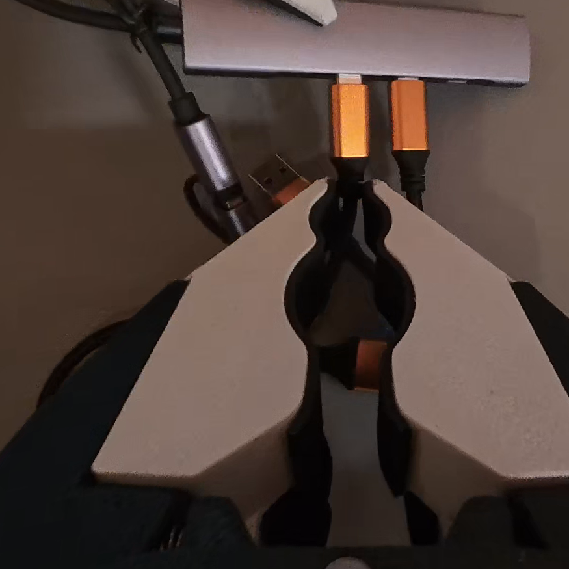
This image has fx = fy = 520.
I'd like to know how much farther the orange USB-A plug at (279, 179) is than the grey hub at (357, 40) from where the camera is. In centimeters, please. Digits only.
3.6
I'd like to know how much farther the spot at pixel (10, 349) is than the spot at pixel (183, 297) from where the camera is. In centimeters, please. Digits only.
9.0
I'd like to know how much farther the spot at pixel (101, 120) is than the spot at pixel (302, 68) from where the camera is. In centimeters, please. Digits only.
5.8
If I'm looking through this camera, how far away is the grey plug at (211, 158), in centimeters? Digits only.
13.9
